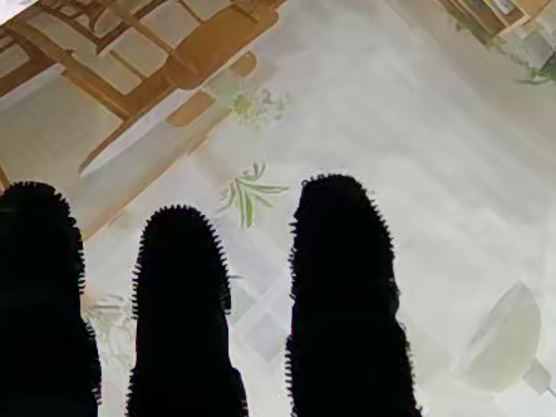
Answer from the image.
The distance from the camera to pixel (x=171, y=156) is 738 millimetres.
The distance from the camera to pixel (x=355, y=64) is 864 millimetres.
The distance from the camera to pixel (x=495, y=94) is 927 millimetres.
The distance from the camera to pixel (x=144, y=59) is 777 millimetres.
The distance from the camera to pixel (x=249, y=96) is 797 millimetres.
